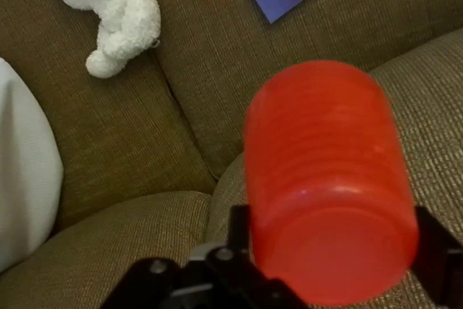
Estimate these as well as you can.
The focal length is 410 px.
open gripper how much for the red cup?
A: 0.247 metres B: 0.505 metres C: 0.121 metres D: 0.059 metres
D
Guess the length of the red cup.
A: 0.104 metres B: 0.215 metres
A
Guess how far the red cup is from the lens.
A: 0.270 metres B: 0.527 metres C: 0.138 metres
C
